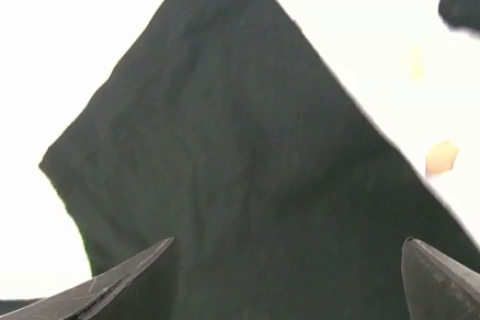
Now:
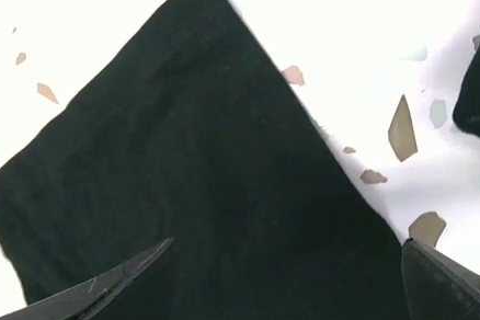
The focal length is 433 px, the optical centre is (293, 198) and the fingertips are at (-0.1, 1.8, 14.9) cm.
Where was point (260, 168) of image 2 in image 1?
[279, 111]
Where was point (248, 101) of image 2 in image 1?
[264, 49]
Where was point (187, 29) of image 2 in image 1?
out of view
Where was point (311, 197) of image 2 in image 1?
[328, 134]
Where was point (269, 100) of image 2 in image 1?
[283, 46]
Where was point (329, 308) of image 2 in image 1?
[352, 241]
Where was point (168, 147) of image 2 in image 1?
[197, 99]
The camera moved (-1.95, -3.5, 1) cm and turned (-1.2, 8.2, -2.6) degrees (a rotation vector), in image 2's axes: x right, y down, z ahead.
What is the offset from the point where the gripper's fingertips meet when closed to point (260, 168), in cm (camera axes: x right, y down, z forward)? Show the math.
Match in image 1: (279, 111)
Lens distortion: small
Corrected for the turn = (279, 111) rotated by (1.2, -8.2, 2.6) degrees = (220, 98)
Disparity in y = 98 - 168 = -70 px
Pixels from centre = 98 - 198 = -100 px
Depth = (focal length * move down - pixels from centre * move ahead) / disparity = (433 * (-3.5) - (-100) * 1) / (-70) = (-1515.5 - (-100)) / (-70) = -1415.5 / (-70) = 20.2 cm
Right of the camera = (x - centre x) * depth / focal length = (260 - 293) * 20.2 / 433 = -1.5 cm
Down from the camera = (y - centre y) * depth / focal length = (168 - 198) * 20.2 / 433 = -1.4 cm
From the fingertips = (right, down, depth) - fingertips = (-1.5, -1.4, 20.2) - (-0.1, 1.8, 14.9) = (-1.4, -3.2, 5.3) cm
Between the fingers? no
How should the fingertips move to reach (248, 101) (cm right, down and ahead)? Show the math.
Match in image 1: (264, 49)
Lens distortion: small
Corrected for the turn = (264, 49) rotated by (1.2, -8.2, 2.6) degrees = (208, 33)
Disparity in y = 33 - 101 = -68 px
Pixels from centre = 33 - 198 = -165 px
Depth = (focal length * move down - pixels from centre * move ahead) / disparity = (433 * (-3.5) - (-165) * 1) / (-68) = (-1515.5 - (-165)) / (-68) = -1350.5 / (-68) = 19.9 cm
Right of the camera = (x - centre x) * depth / focal length = (248 - 293) * 19.9 / 433 = -2.1 cm
Down from the camera = (y - centre y) * depth / focal length = (101 - 198) * 19.9 / 433 = -4.5 cm
From the fingertips = (right, down, depth) - fingertips = (-2.1, -4.5, 19.9) - (-0.1, 1.8, 14.9) = (-2.0, -6.3, 5.0) cm
Between the fingers? no
